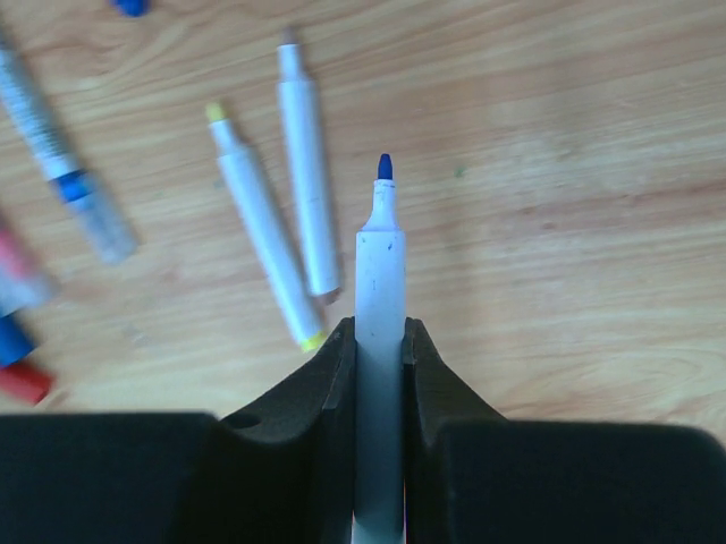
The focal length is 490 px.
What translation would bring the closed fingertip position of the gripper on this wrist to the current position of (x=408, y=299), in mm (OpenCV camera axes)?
(14, -6, 68)

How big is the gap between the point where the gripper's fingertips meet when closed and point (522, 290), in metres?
0.084

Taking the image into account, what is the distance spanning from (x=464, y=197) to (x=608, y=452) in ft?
0.571

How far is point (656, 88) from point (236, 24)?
161mm

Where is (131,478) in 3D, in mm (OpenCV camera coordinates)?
(-15, 13, 33)

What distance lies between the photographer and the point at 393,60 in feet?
0.610

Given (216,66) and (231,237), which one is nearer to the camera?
(216,66)

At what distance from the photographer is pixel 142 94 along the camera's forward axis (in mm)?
211

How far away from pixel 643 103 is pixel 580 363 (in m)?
0.111

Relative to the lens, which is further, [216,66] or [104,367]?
[104,367]

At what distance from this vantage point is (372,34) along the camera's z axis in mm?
184

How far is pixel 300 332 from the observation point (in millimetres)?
226

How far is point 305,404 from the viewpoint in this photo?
0.278 ft

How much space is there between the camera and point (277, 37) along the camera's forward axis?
192 mm

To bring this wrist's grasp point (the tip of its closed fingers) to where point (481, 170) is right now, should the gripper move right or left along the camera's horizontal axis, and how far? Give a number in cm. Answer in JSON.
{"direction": "right", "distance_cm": 4.1}

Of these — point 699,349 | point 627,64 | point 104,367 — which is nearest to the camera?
point 627,64

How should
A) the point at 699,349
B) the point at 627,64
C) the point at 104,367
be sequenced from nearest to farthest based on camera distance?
the point at 627,64
the point at 699,349
the point at 104,367

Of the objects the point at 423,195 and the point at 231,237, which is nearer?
the point at 423,195

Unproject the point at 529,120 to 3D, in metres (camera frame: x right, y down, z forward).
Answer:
(0.064, -0.058, 0.182)

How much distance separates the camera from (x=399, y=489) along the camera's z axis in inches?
4.38

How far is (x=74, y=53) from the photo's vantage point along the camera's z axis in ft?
0.693

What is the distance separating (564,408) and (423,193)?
0.120 meters

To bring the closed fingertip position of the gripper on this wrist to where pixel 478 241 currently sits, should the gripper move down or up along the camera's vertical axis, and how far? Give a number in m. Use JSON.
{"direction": "up", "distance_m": 0.031}

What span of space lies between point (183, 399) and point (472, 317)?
157 millimetres

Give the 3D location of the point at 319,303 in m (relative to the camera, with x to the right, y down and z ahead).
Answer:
(-0.019, 0.014, 0.227)

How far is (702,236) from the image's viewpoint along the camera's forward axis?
0.599ft

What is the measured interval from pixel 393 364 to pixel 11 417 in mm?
88
